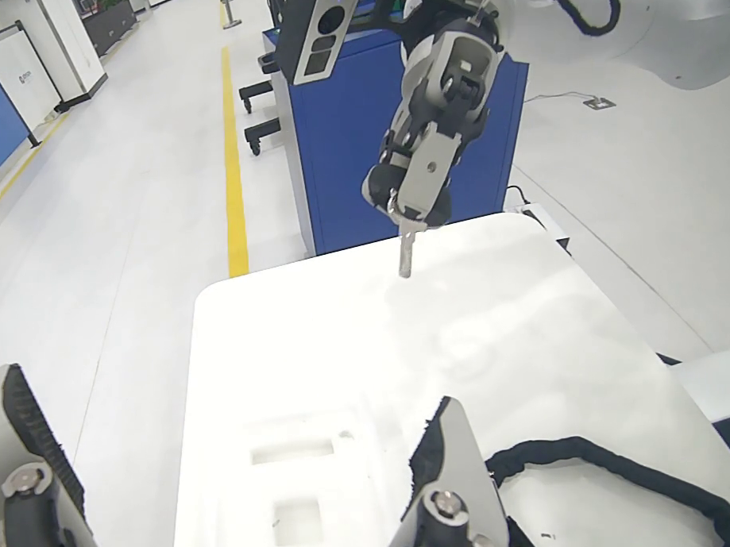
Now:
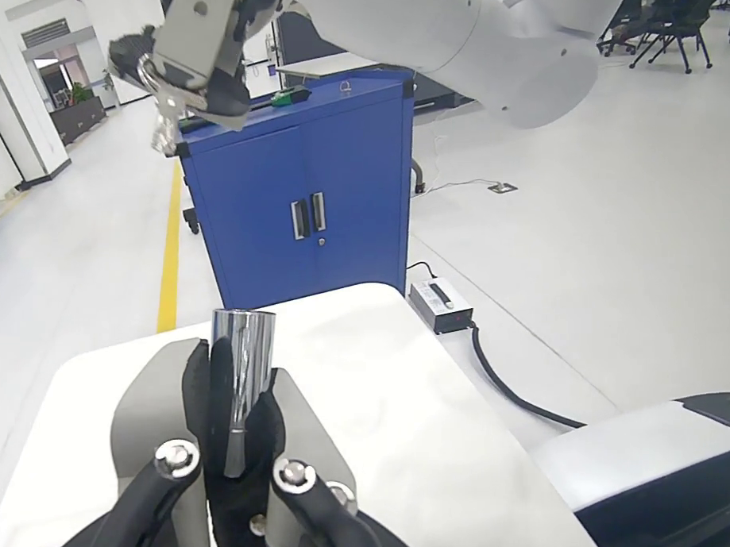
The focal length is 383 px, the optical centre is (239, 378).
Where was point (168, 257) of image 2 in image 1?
[229, 181]
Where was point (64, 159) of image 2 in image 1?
[101, 75]
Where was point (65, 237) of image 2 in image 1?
[117, 163]
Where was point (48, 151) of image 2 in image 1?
[85, 66]
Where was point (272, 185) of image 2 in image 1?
[378, 103]
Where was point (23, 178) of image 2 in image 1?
[61, 98]
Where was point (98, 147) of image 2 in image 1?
[134, 58]
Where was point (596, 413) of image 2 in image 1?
[691, 350]
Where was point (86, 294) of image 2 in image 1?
[149, 223]
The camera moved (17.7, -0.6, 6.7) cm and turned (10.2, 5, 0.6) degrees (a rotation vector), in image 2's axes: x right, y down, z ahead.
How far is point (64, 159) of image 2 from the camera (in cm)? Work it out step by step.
In image 1: (101, 75)
Lens distortion: too large to triangulate
Depth ~ 576.7 cm
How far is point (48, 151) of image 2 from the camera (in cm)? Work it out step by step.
In image 1: (85, 66)
Lens distortion: too large to triangulate
Depth ~ 541.8 cm
